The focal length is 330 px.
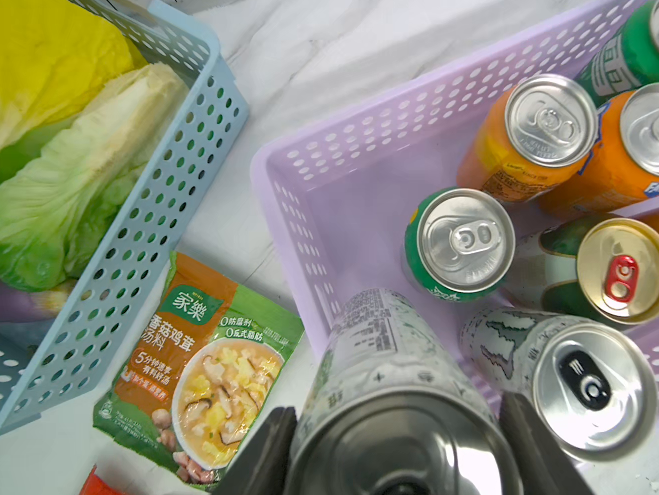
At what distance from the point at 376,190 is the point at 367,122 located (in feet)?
0.223

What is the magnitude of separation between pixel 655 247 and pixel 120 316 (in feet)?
1.222

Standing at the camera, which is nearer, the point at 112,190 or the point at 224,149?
the point at 112,190

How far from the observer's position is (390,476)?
0.071 m

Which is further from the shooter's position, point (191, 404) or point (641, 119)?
point (191, 404)

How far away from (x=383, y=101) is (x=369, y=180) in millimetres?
83

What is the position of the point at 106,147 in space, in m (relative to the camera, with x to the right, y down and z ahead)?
(-0.147, -0.064, 0.247)

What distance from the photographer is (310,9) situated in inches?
12.57

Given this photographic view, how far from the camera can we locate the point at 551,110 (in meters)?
0.173

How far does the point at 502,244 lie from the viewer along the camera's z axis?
172 millimetres

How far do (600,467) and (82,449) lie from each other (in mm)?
426

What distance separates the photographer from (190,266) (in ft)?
0.993

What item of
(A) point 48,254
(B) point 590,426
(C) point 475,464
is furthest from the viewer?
(A) point 48,254

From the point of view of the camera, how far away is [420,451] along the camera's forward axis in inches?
2.76

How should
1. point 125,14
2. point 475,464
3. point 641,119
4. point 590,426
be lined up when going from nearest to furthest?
point 475,464, point 590,426, point 641,119, point 125,14

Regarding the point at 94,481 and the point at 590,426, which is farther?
the point at 94,481

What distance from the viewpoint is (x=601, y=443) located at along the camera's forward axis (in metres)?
0.132

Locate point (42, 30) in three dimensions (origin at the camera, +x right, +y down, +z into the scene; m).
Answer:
(-0.188, -0.137, 0.248)

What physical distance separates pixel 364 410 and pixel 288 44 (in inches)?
13.03

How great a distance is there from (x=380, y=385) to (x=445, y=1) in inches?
13.83

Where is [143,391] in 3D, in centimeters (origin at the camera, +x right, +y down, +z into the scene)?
(-14.6, 10.7, 30.2)

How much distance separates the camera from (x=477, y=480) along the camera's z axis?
0.218 feet

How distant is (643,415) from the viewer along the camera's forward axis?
129mm
